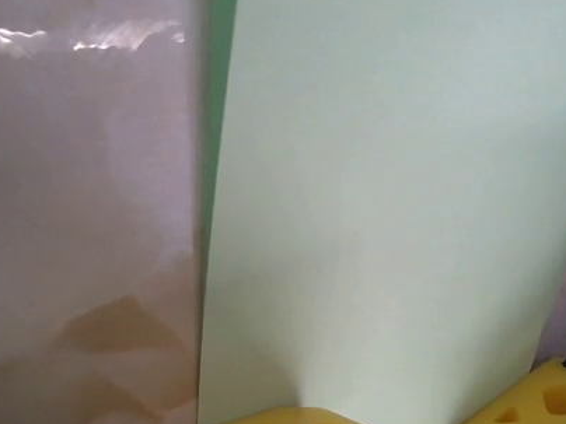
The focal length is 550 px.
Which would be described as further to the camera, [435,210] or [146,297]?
[435,210]

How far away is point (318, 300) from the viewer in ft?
0.241

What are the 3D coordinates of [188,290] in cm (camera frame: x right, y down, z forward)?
(-1.1, 0.9, 6.2)

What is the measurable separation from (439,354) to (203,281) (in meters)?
0.053

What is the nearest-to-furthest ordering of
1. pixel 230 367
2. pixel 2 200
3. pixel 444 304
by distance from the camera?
1. pixel 2 200
2. pixel 230 367
3. pixel 444 304

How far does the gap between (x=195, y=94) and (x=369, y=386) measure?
0.184 ft

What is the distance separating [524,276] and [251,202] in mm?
70

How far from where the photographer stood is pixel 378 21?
0.064 meters

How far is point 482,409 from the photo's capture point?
0.116 meters

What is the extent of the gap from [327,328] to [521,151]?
4.5 cm

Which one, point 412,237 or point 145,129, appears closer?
point 145,129

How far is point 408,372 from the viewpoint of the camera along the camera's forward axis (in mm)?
93

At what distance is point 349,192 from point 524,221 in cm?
4.6

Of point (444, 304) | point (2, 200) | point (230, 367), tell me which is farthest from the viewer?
point (444, 304)

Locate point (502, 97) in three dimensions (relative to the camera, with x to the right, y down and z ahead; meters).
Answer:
(0.033, -0.017, 0.083)

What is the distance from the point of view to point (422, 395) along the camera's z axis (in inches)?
3.87

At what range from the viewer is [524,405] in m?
0.113

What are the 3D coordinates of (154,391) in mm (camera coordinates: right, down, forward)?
(-15, 21, 63)

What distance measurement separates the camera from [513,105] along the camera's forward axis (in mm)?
86

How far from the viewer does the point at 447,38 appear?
72 millimetres

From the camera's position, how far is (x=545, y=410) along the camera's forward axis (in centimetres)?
11.0

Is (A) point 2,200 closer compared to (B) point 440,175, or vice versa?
(A) point 2,200
